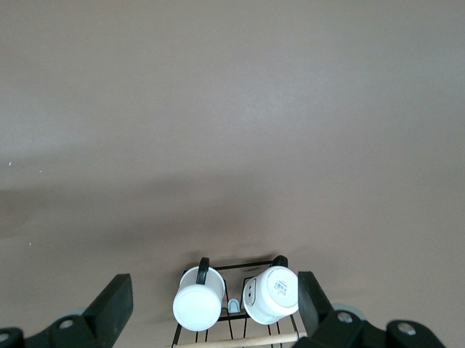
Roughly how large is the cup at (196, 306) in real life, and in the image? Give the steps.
Real size ≈ 11.4 cm
Edge pixels: (189, 329), (210, 268)
Size in the image = sqrt((210 - 189)^2 + (329 - 268)^2) = 65 px
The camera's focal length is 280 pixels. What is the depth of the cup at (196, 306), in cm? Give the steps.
Depth = focal length * real size / size in the image = 280 * 11.4 / 65 = 49.1 cm
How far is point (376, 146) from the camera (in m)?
0.60
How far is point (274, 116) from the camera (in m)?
0.59
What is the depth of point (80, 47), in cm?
56.5
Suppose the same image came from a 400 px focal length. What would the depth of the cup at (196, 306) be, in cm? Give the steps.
Depth = focal length * real size / size in the image = 400 * 11.4 / 65 = 70.2 cm
